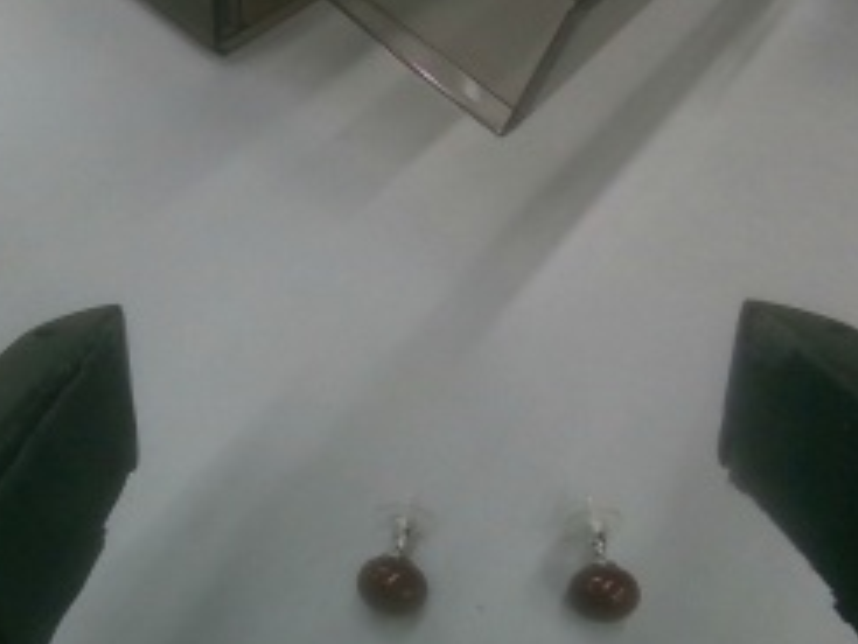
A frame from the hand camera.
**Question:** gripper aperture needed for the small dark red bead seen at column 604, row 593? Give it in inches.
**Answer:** 0.4in

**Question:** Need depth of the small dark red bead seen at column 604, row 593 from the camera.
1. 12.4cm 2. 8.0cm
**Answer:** 1

